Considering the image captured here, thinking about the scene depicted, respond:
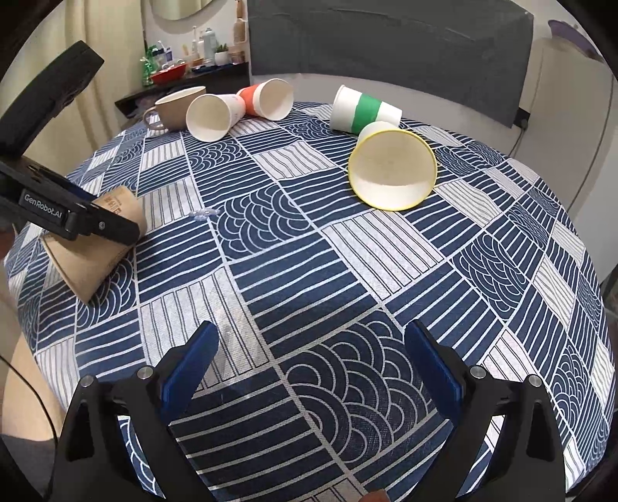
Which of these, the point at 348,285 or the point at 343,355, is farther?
the point at 348,285

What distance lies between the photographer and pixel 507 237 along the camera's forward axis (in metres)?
0.188

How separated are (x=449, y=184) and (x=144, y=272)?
329 mm

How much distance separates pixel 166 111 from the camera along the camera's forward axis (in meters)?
0.302

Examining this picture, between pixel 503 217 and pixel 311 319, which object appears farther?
pixel 503 217

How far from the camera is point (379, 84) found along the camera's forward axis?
2.362ft

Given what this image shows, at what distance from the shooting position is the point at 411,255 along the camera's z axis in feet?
0.561

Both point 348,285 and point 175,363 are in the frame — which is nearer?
point 175,363

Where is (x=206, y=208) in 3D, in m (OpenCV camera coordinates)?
(-0.093, -0.045, 0.201)

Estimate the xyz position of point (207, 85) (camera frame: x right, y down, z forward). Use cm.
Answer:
(-37.5, -63.9, 65.4)

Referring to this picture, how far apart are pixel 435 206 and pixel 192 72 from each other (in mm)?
1117

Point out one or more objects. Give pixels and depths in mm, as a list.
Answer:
- green-banded cup (363, 110): 264 mm
- blue patterned tablecloth (309, 263): 164 mm
- yellow-rimmed white cup (391, 168): 200 mm
- tan mug (175, 108): 301 mm
- orange cup (267, 99): 321 mm

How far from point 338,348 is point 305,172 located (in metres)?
0.180

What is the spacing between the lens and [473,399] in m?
0.050

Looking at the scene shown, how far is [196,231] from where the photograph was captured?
0.184 metres

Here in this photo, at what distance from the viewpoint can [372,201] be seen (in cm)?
20.2

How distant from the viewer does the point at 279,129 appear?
322mm

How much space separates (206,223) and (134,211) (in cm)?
6.5
